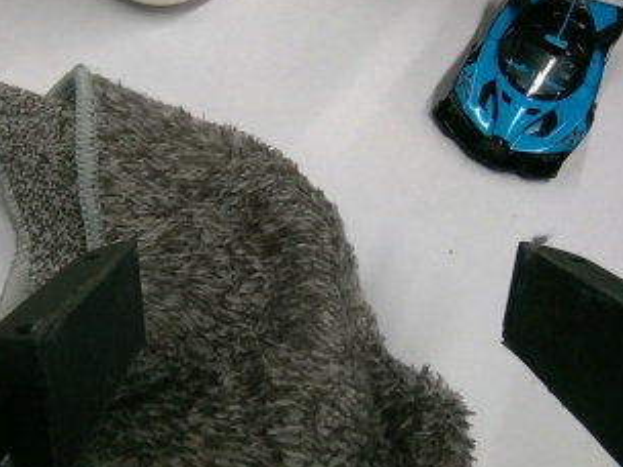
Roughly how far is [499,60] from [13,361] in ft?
0.787

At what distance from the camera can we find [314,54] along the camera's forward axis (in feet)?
0.789

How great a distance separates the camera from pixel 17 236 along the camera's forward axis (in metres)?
0.131

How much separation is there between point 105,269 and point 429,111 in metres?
0.198

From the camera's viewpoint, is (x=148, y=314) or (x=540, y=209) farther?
(x=540, y=209)

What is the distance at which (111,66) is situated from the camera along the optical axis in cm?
20.8

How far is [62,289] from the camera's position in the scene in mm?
70

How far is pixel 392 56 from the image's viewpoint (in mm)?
252

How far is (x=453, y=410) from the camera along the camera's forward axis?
0.126 meters

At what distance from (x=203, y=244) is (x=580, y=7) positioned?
0.238m

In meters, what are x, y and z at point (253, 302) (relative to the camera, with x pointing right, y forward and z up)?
(-0.018, 0.132, -0.020)

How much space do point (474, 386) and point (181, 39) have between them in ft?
0.691

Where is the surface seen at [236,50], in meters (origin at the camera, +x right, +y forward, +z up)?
(-0.039, 0.231, 0.096)

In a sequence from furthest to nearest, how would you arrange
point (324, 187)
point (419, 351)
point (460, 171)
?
point (460, 171) > point (324, 187) > point (419, 351)

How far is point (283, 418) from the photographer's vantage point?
10.5 cm

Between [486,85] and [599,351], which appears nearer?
[599,351]

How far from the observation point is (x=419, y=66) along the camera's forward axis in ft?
0.824
